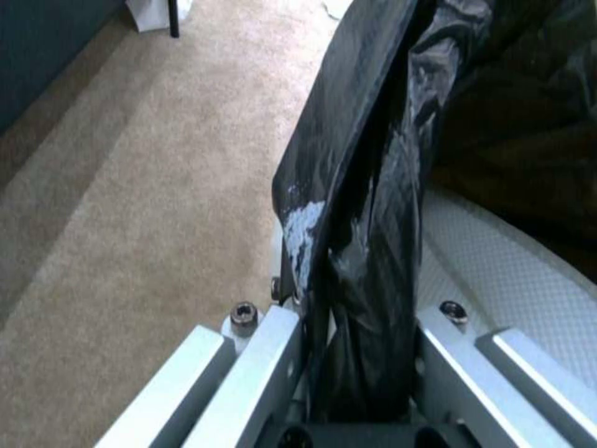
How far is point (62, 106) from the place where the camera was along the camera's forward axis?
25.48 inches

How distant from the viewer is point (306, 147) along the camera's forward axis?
0.100 metres

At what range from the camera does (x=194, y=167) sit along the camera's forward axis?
24.99 inches

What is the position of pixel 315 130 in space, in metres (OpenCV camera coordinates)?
(0.006, -0.023, 0.099)

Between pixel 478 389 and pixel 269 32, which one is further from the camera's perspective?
pixel 269 32

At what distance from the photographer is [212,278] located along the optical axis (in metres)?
0.513

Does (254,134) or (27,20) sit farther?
(254,134)

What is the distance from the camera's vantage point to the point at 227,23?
973 millimetres

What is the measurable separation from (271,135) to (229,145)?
10.8 centimetres

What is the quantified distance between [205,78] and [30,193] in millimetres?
435

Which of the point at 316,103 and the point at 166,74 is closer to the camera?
the point at 316,103

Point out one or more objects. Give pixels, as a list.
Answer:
- black bag (374, 186)

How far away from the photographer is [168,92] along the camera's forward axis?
74.2 centimetres

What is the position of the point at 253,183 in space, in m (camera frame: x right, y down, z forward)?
(-0.096, -0.067, 0.647)

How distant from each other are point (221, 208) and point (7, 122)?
1.090 ft

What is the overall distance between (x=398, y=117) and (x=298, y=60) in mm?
948

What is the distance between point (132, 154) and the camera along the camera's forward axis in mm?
618

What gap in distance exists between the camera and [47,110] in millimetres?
633
